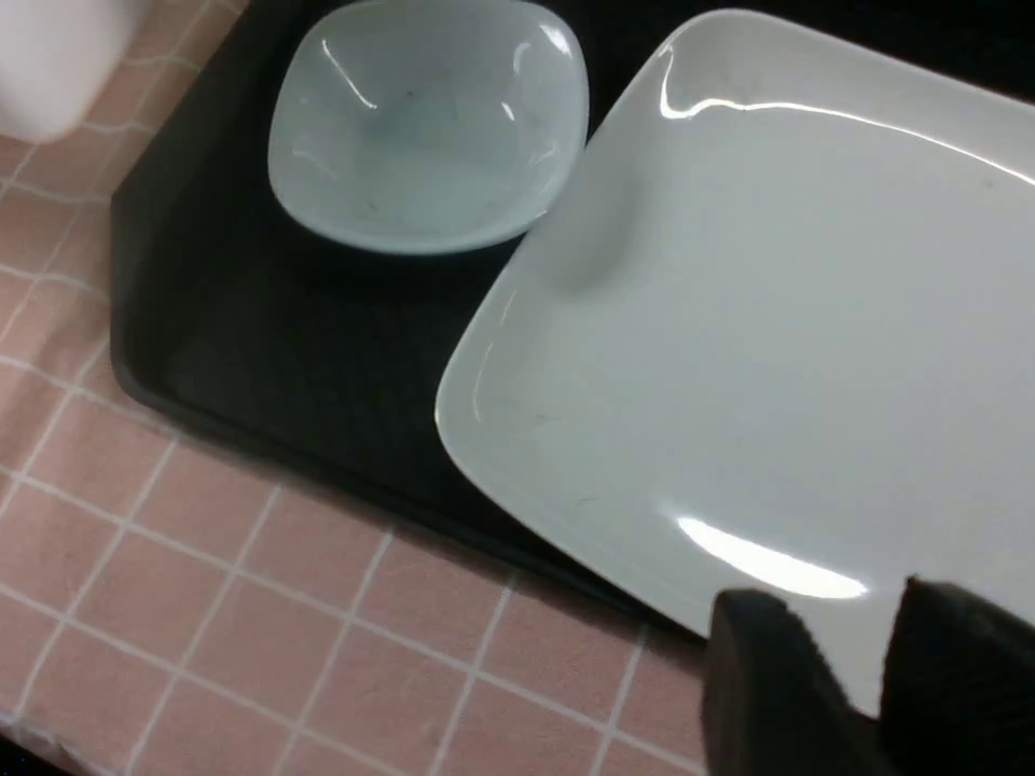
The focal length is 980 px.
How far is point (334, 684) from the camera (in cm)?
33.8
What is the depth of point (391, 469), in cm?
36.4
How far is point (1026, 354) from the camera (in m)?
0.349
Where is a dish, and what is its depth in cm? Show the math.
Location: (426, 120)
Endpoints: (271, 128), (587, 128)
Apparent span = 587 - 271 = 316 px
Actual span ≈ 12.9 cm
Depth = focal length * actual span / apparent span = 980 * 12.9 / 316 = 40.0 cm
